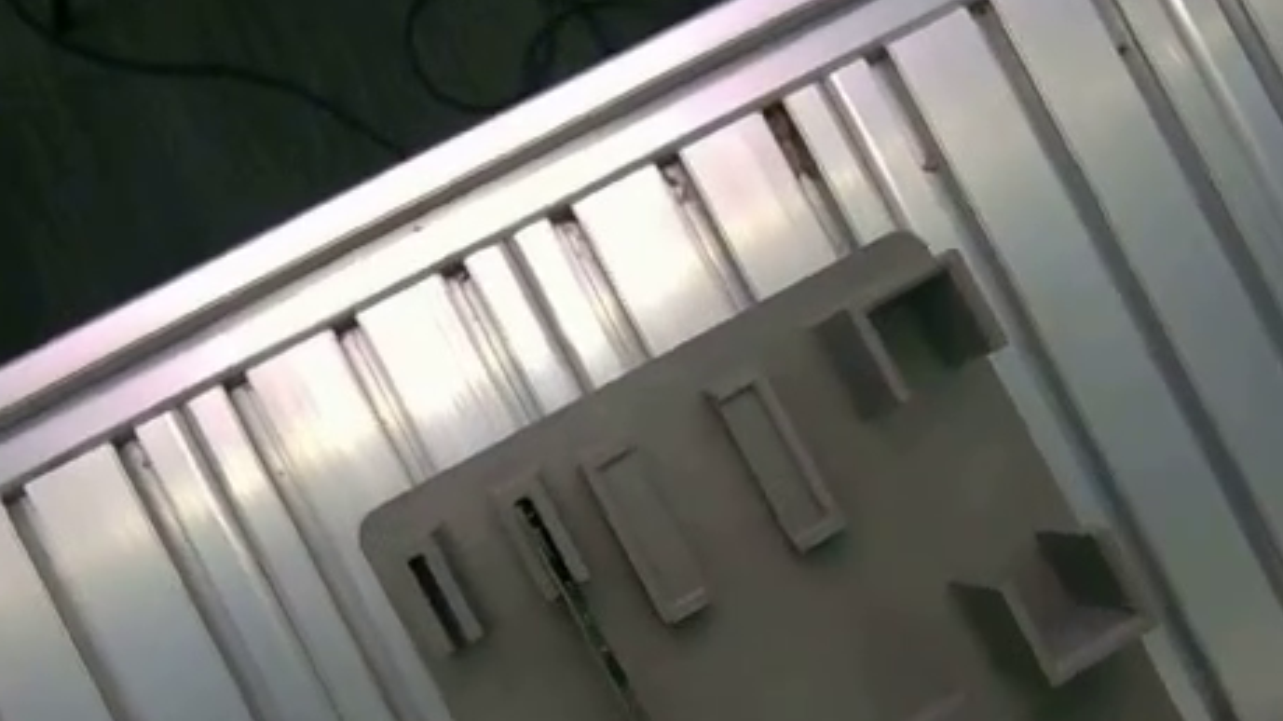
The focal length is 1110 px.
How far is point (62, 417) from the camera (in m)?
0.356
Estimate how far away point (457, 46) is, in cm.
121.5
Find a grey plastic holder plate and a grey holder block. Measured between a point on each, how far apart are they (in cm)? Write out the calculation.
Grey plastic holder plate: at (812, 526), depth: about 34.6 cm
Grey holder block: at (1066, 610), depth: about 35.0 cm
Offset in the image plane: about 8.6 cm
Depth offset = 35.0 - 34.6 = 0.4 cm
Distance = sqrt(offset in the image plane^2 + depth offset^2) = sqrt(8.6^2 + 0.4^2) = 8.6 cm
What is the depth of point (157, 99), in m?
1.205
